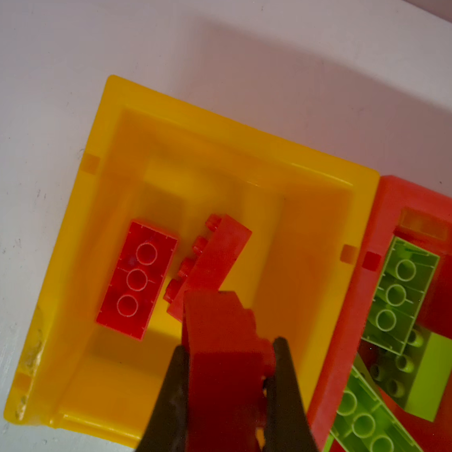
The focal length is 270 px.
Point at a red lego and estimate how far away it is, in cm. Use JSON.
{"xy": [150, 247], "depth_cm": 16.5}
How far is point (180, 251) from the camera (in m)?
0.19
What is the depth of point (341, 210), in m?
0.12
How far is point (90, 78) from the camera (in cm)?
18.5
